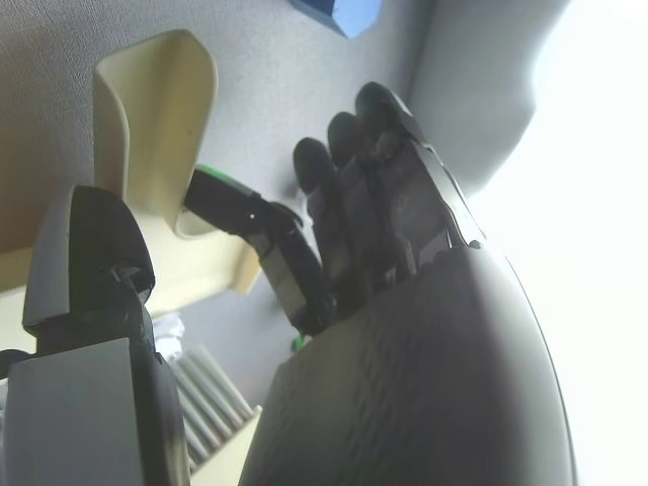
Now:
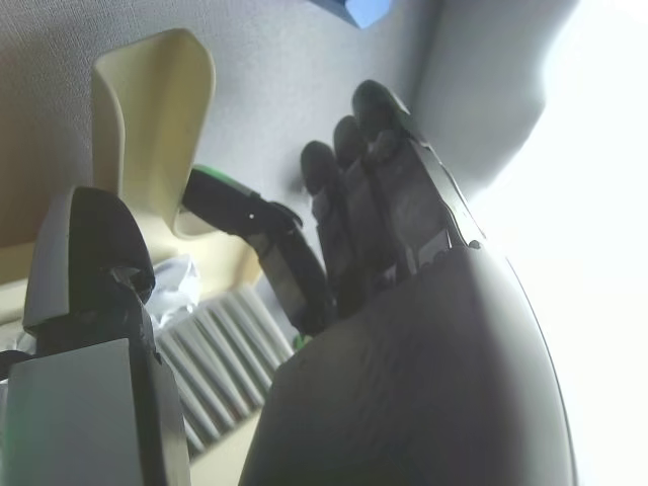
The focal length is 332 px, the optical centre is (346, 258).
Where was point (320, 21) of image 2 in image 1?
[309, 30]
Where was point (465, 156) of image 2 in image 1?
[458, 159]
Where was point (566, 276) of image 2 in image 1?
[563, 276]
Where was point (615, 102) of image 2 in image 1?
[605, 103]
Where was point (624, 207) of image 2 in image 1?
[618, 206]
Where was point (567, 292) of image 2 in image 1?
[565, 291]
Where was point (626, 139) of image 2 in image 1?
[618, 138]
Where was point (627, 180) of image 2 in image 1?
[620, 180]
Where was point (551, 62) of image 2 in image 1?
[540, 64]
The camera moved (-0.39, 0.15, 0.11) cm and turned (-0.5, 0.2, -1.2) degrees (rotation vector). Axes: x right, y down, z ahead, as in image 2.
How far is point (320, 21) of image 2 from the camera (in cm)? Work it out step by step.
Match in image 1: (309, 30)
Lens distortion: small
Without the rotation = (309, 30) rotated by (0.5, -0.2, 1.2) degrees = (312, 25)
Shift in x = 312 - 320 = -8 px, too small to triangulate
Depth by eye ≈ 17.0 cm
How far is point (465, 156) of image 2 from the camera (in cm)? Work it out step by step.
Match in image 1: (458, 159)
Lens distortion: small
Without the rotation = (458, 159) rotated by (0.5, -0.2, 1.2) degrees = (459, 158)
Shift in x = 459 - 465 = -6 px, too small to triangulate
Depth by eye ≈ 28.2 cm
